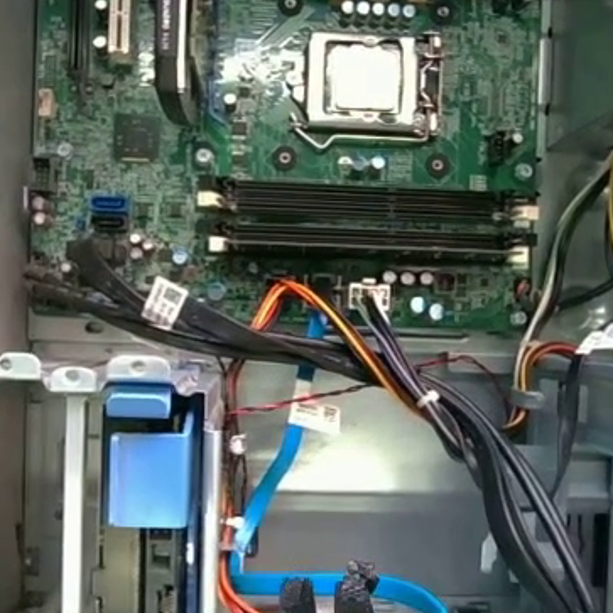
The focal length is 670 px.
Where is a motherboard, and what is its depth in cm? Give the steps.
Position in the image: (269, 105)
Endpoints: (37, 118), (536, 133)
Span in the image = √((536 - 37)² + (133 - 118)²) = 499 px
Physical span ≈ 24.1 cm
Depth = focal length × physical span / span in the image = 670 × 24.1 / 499 = 32.4 cm
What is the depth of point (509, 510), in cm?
23.5
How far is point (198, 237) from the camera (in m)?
0.319
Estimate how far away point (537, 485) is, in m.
0.254
